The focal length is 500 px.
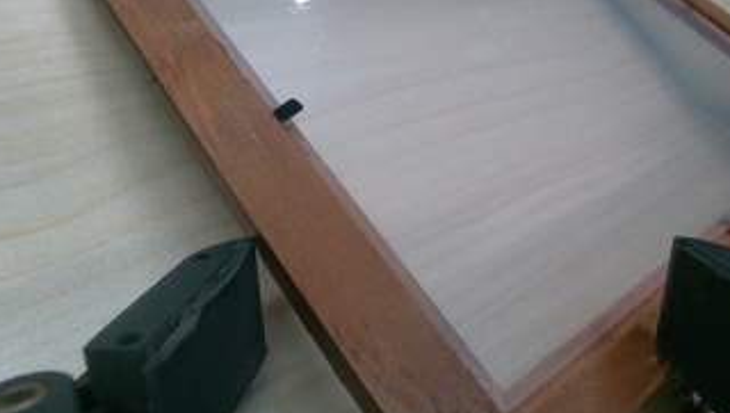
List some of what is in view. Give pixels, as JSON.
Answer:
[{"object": "clear pane", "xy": [475, 154]}]

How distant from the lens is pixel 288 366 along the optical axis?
117 millimetres

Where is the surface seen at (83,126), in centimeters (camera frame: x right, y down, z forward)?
(-7.1, -2.0, 13.3)

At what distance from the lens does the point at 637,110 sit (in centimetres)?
22.6

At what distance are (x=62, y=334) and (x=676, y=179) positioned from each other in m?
0.228

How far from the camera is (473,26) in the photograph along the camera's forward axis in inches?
8.43

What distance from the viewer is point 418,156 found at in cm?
16.5

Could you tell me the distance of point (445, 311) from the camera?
0.138 metres

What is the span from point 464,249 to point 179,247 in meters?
0.080

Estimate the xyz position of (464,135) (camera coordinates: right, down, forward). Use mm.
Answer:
(36, -25, 177)

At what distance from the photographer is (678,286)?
8.4 centimetres

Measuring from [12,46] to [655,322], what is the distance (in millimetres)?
169

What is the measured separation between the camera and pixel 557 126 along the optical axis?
198mm

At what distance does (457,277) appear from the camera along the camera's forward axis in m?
0.145

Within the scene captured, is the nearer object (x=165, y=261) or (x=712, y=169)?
(x=165, y=261)

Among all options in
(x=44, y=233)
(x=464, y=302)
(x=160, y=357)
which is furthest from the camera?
(x=464, y=302)

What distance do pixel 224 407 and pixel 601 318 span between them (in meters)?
0.124

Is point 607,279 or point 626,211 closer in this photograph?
point 607,279
